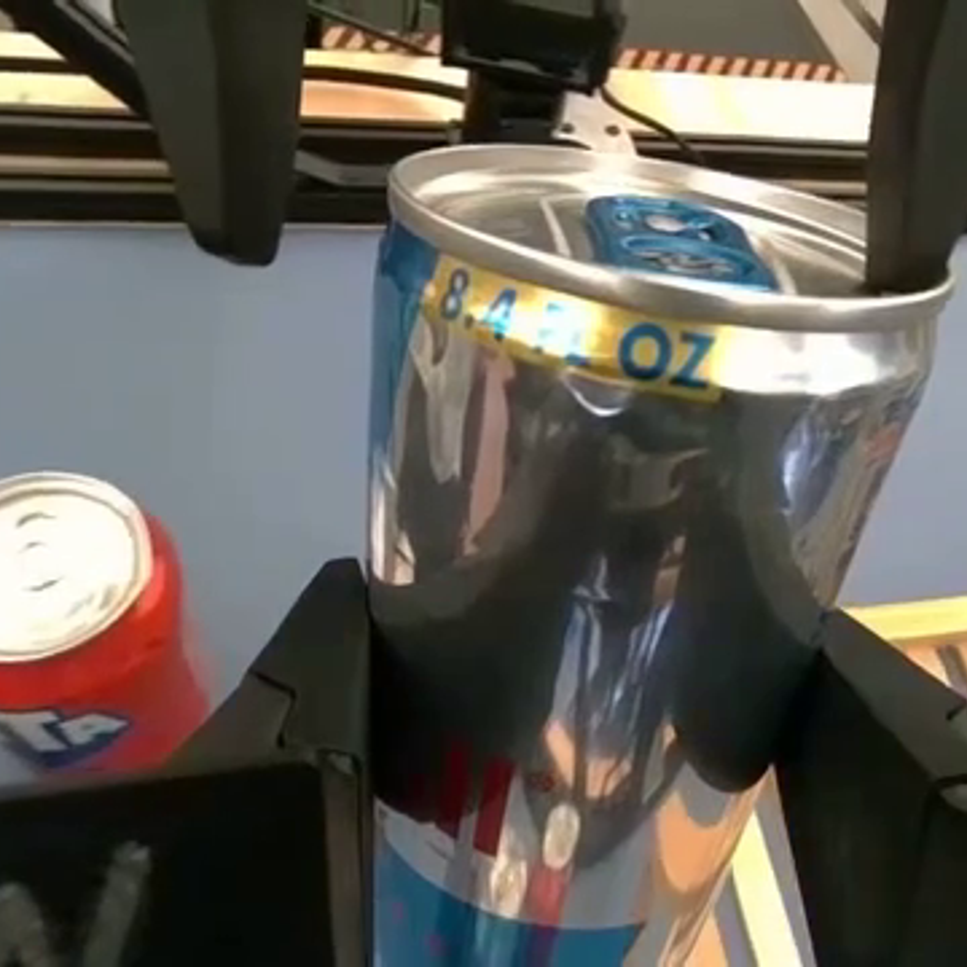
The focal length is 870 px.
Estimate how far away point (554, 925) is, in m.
0.092
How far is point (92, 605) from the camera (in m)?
0.212
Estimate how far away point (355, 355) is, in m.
0.430
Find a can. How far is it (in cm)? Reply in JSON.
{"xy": [47, 565], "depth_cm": 21.4}
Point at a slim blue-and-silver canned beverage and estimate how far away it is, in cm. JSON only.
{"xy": [651, 377], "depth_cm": 6.9}
